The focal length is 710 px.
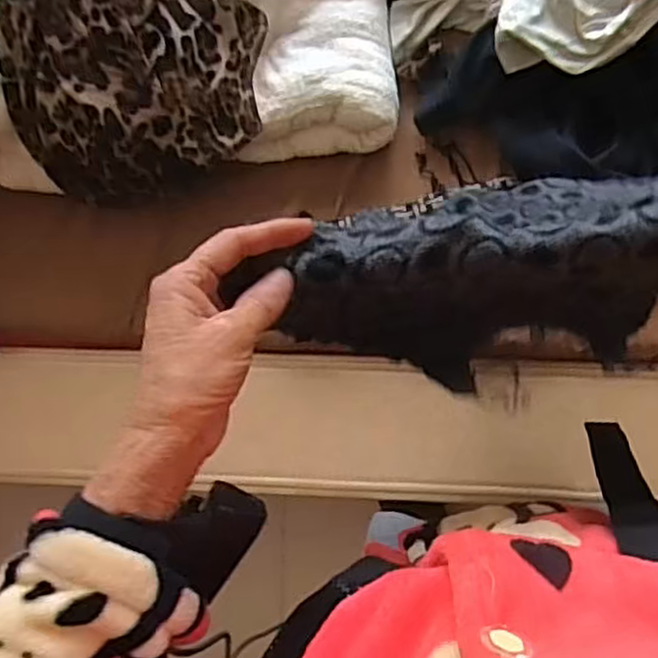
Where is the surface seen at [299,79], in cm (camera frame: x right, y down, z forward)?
(-3.4, -30.5, 88.5)

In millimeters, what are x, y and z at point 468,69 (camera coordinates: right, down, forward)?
(173, -320, 868)

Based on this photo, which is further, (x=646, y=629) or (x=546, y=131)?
(x=546, y=131)

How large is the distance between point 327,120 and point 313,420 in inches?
14.75

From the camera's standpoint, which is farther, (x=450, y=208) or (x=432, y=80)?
(x=432, y=80)

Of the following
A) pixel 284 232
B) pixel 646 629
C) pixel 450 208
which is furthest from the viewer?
pixel 450 208

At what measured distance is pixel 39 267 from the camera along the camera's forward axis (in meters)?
1.06

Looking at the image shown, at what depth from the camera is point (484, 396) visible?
0.77 meters

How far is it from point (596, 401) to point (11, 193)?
0.84 metres

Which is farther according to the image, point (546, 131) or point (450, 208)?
point (546, 131)

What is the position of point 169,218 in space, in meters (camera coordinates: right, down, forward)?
(-0.215, -0.151, 1.002)

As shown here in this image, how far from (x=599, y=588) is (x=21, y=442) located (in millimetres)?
969

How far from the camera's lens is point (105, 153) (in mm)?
871

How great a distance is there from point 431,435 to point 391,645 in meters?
0.63

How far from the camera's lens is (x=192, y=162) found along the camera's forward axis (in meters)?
0.90

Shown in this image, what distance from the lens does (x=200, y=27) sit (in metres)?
0.88

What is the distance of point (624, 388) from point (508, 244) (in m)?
0.61

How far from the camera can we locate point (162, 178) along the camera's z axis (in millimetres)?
910

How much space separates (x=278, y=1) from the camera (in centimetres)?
89.4

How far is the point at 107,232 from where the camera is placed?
1062 millimetres

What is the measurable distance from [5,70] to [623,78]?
714mm

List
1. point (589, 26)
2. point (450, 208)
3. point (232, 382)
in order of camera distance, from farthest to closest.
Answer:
point (589, 26)
point (450, 208)
point (232, 382)

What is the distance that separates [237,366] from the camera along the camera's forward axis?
35.5cm
